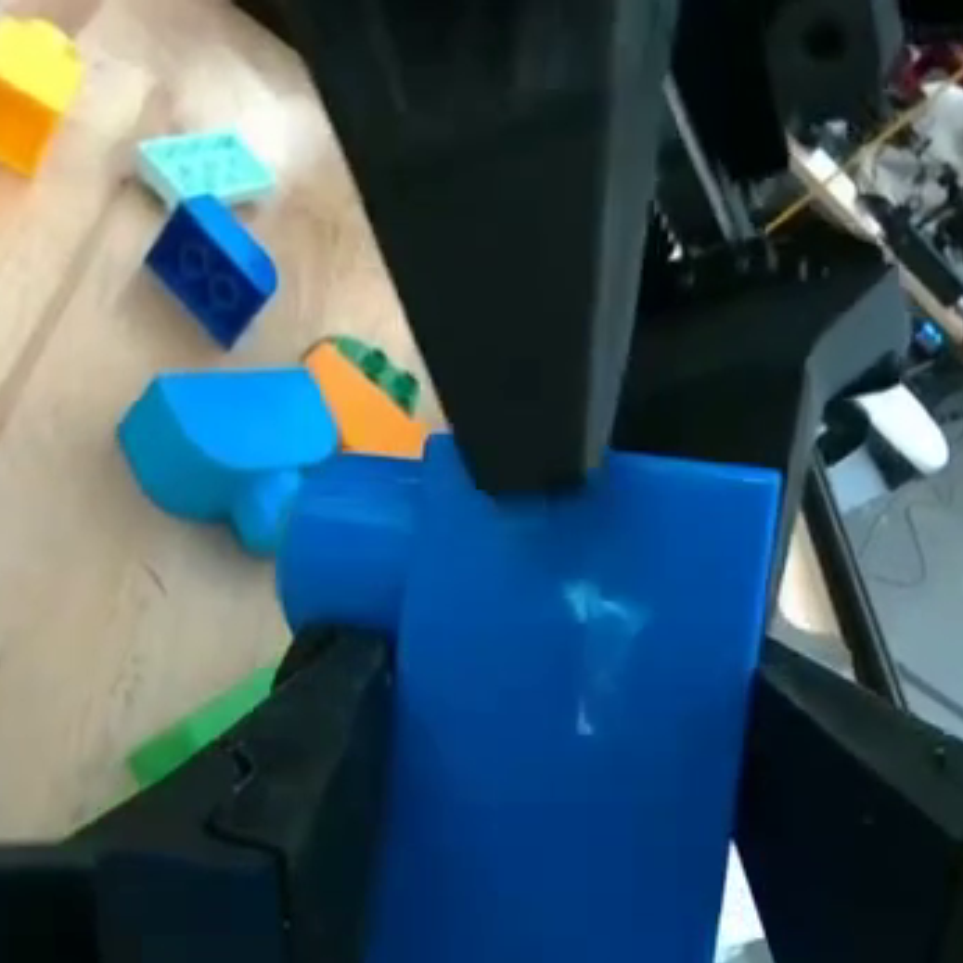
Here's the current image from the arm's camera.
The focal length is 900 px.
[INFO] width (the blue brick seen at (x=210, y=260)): 2 in
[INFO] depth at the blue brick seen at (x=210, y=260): 13 in
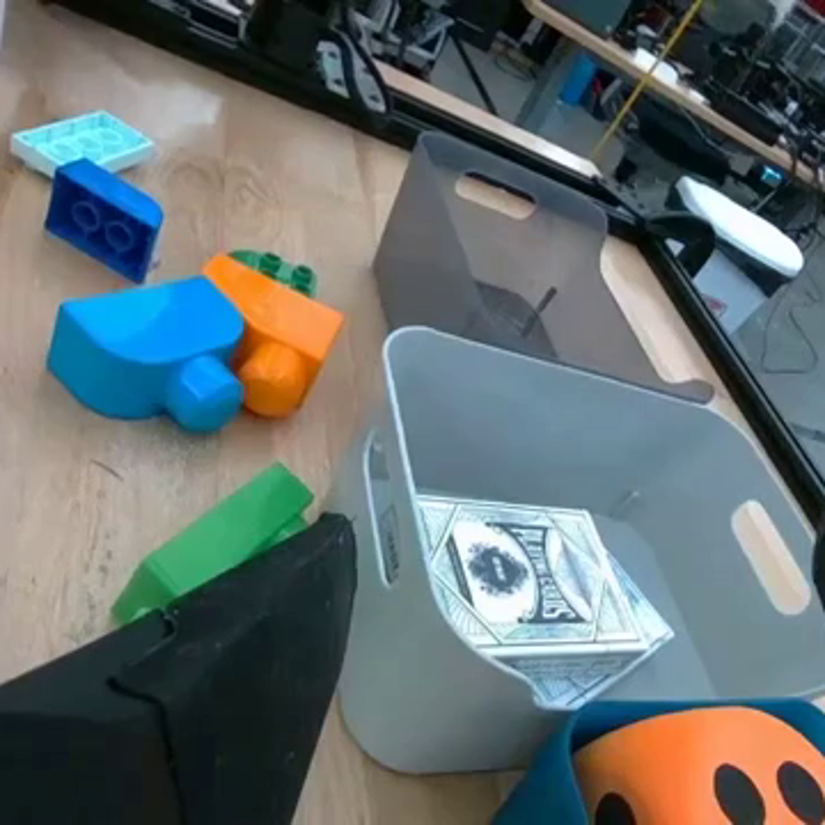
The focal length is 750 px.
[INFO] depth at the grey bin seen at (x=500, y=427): 13 in
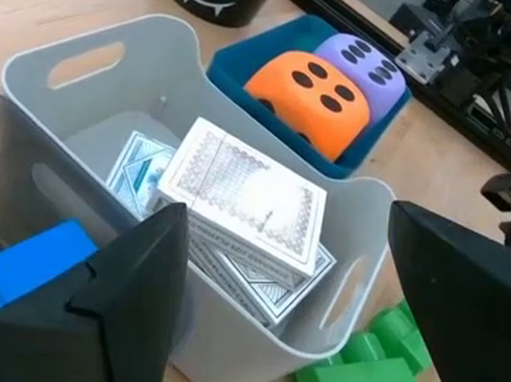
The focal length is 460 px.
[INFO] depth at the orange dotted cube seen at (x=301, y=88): 12 in
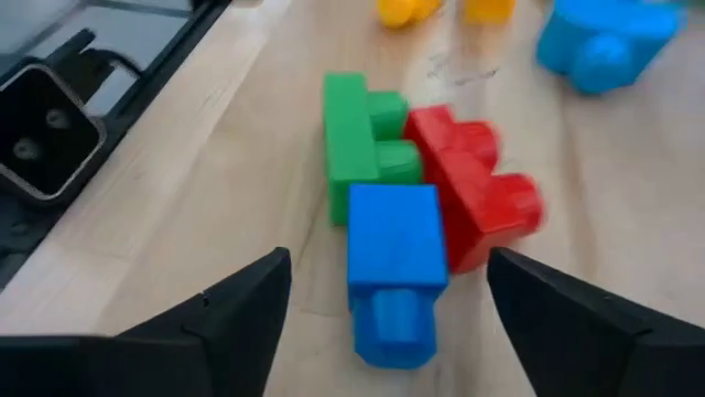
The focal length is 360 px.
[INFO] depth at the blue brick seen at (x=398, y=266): 4 in
